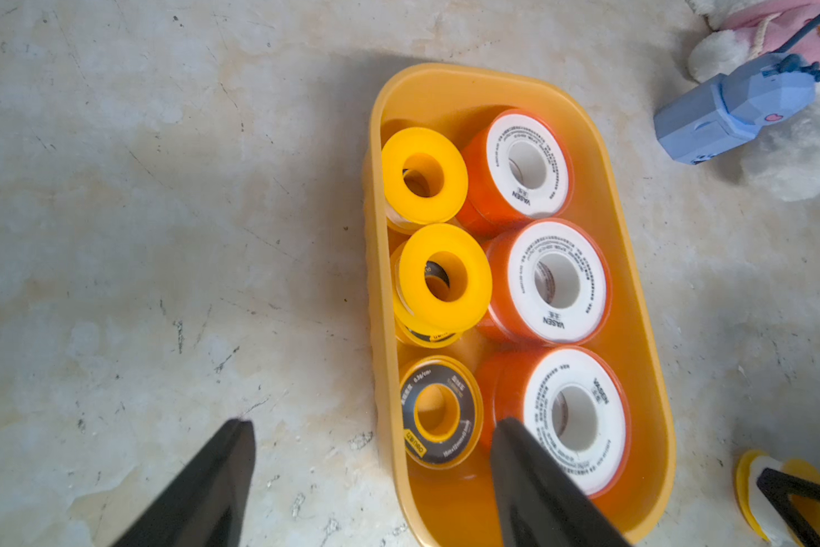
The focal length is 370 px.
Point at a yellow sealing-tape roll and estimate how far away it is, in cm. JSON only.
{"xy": [423, 171], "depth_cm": 23.7}
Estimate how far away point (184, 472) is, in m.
0.07
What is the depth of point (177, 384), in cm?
20.0
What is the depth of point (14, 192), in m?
0.20
